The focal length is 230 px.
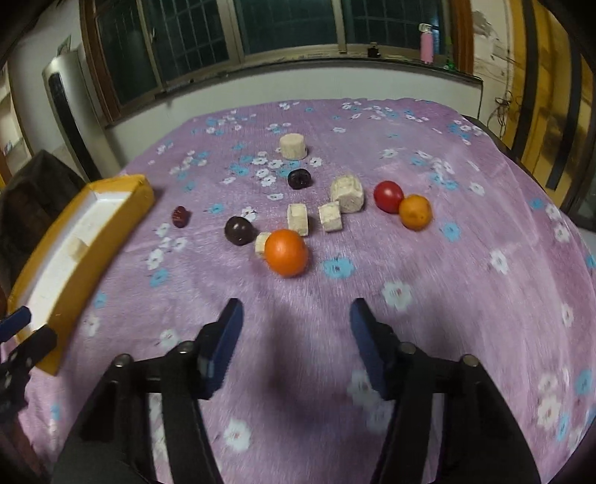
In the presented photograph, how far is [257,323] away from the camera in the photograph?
0.147 metres

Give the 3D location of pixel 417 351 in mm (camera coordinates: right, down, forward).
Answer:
(45, 40, 70)

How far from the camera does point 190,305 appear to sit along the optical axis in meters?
0.163

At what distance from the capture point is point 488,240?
15.7cm

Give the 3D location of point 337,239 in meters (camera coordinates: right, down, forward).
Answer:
(0.033, -0.002, 0.189)

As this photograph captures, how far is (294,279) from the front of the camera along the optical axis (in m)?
0.168

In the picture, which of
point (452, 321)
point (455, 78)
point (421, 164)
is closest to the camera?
point (452, 321)

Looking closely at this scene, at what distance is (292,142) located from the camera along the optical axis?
0.919 feet

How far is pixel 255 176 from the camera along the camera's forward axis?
10.88 inches

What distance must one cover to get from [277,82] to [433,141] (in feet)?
3.366

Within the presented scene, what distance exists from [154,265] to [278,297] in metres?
0.136

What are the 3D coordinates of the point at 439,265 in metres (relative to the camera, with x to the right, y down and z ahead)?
(0.111, 0.018, 0.155)

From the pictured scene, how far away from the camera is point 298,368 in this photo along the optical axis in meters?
0.124

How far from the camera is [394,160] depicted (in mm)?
260

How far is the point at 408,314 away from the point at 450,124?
0.424 m

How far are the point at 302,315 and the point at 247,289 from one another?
0.153 ft

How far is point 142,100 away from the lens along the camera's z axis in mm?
1172

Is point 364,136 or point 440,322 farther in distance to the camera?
point 364,136

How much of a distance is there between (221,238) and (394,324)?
0.538 feet

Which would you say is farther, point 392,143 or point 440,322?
point 392,143

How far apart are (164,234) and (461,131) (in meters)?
0.509

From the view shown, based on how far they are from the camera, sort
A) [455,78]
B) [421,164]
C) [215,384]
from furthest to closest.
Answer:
[455,78], [421,164], [215,384]

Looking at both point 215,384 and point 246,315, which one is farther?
point 246,315
